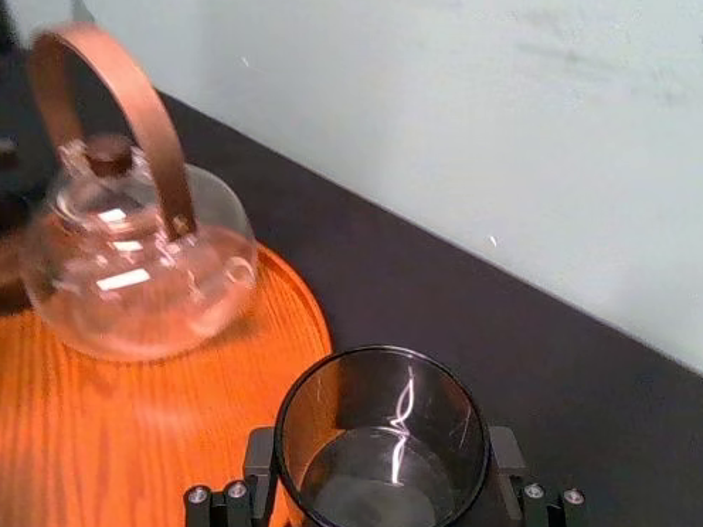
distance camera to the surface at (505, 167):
386 mm.
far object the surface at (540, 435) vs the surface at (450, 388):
The surface at (540, 435).
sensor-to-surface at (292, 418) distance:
183 mm.
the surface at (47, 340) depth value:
367 mm.
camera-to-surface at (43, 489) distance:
288 mm.
